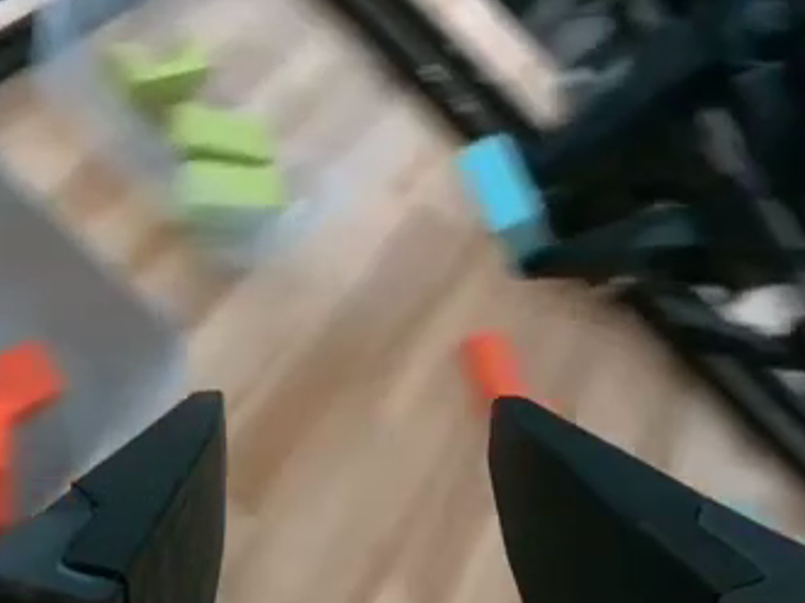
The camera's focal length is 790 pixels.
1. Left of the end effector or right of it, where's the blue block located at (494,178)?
right
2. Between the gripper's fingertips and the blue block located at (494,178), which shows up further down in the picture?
the gripper's fingertips
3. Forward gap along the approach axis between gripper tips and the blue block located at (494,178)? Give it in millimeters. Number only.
174
